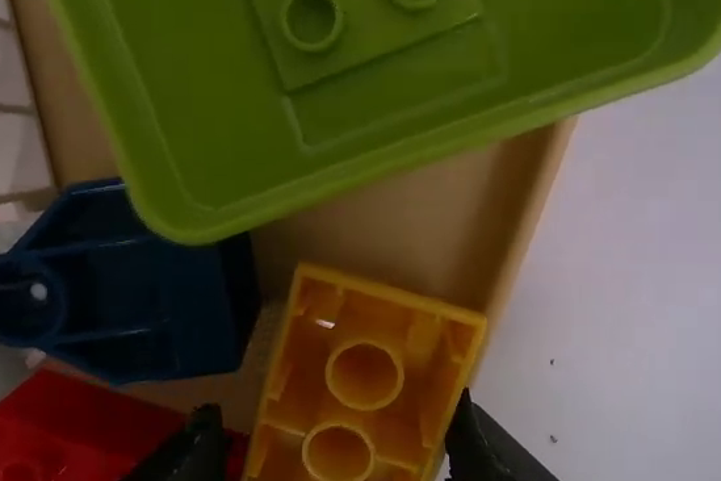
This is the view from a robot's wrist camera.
With zero at the image's left edge, would a horizontal ruler reading at the red block located at (45, 468) exceed one at the yellow-orange block located at (338, 455)? no
If tape were laid horizontally from the left edge of the picture, which would it reach using less tape, the yellow-orange block located at (338, 455) or the dark blue block located at (149, 289)? the dark blue block
Suppose a haze effect is added that grows stronger toward the top of the picture; which of the dark blue block located at (149, 289) or the red block located at (45, 468) looks hazier? the dark blue block
After exchanging the two side halves of this picture, would the left half contain the dark blue block located at (149, 289)? no
Where should a robot be, right or left of the red block located at (45, 468), to pull it away from the side edge of the picture it's nearest? right
